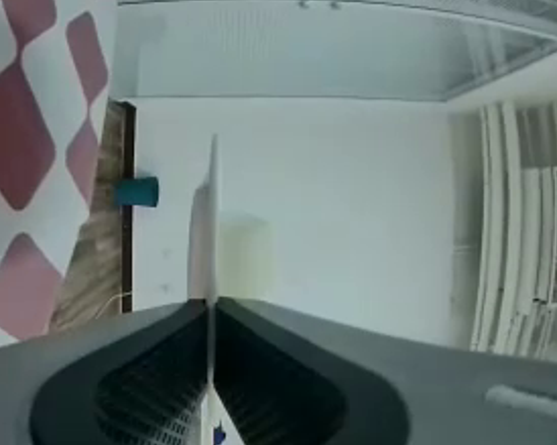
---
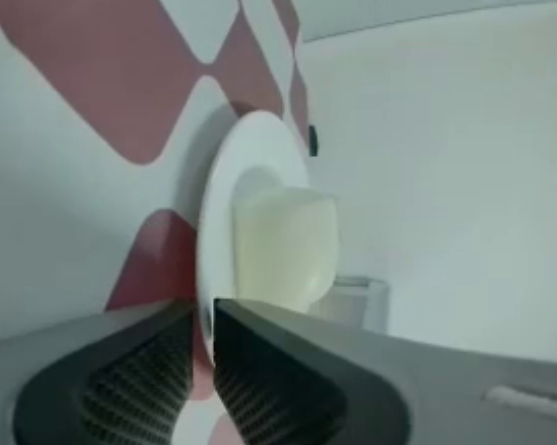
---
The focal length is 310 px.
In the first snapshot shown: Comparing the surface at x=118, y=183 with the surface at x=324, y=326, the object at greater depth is the surface at x=118, y=183.
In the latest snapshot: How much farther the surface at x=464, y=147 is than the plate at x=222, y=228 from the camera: 1.7 meters.
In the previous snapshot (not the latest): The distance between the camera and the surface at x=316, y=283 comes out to 2.3 meters.
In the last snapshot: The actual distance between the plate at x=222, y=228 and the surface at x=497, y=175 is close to 2.2 meters.
